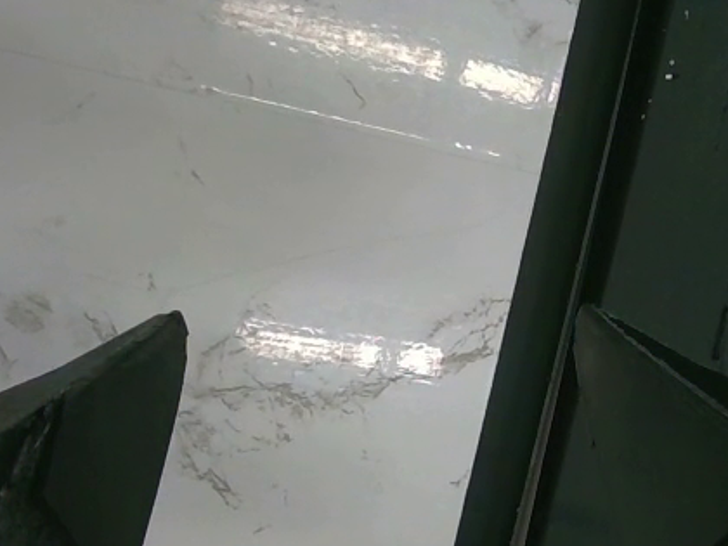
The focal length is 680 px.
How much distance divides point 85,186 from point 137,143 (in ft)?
0.069

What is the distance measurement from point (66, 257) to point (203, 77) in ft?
0.237

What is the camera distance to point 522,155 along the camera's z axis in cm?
25.6

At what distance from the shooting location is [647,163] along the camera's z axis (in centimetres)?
27.1

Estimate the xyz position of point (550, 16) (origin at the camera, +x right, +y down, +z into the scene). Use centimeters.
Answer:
(7.0, -9.7, 24.9)

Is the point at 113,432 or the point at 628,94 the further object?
the point at 628,94

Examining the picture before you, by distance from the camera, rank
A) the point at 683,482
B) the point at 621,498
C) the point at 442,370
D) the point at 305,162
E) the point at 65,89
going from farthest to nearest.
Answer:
the point at 442,370 > the point at 305,162 > the point at 65,89 > the point at 621,498 > the point at 683,482

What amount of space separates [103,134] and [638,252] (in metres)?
0.208

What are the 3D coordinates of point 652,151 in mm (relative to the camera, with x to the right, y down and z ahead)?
(117, -49, 270)

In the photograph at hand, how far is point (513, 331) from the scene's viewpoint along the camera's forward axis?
0.272 metres

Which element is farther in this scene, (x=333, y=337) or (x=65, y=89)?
(x=333, y=337)

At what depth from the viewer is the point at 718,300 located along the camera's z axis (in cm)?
28.8

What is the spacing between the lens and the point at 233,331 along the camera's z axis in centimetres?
23.8

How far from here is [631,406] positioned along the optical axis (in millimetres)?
115

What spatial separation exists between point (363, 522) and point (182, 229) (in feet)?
0.430

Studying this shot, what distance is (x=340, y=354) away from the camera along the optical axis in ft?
0.821

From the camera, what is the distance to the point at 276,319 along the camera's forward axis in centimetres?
24.1

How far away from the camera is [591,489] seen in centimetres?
29.2

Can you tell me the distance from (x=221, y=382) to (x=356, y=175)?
0.282ft

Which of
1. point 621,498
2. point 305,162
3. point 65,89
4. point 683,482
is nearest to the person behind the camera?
point 683,482

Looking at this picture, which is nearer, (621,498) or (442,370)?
(621,498)

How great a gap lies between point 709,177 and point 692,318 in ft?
0.196

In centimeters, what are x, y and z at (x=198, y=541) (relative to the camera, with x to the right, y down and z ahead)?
(-5.9, 9.6, 24.8)
